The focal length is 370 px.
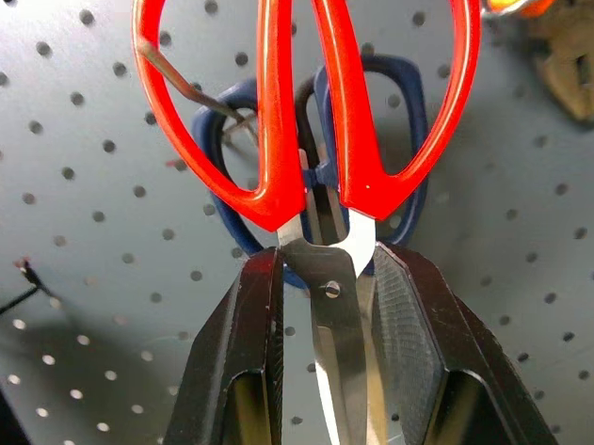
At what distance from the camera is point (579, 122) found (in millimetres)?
178

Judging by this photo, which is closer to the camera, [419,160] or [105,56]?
[419,160]

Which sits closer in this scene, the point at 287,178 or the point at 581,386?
the point at 287,178

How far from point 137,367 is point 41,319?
60 mm

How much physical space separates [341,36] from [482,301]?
0.176 meters

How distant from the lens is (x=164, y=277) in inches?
7.83

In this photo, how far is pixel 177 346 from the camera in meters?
0.208

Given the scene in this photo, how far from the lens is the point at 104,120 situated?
18.3cm

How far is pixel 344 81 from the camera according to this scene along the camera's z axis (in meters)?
0.086

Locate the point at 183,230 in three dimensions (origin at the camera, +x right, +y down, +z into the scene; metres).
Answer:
(-0.059, 0.004, 0.192)

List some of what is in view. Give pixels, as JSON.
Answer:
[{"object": "metal wire hook", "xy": [187, 84]}]

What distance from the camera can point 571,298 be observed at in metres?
0.206

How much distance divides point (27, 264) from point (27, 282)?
0.011 meters

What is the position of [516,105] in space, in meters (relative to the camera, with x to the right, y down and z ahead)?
(0.105, -0.056, 0.176)

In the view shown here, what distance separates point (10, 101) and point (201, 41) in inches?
3.97

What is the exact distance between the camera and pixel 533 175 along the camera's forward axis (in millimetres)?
186

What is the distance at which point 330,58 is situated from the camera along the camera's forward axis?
0.086m
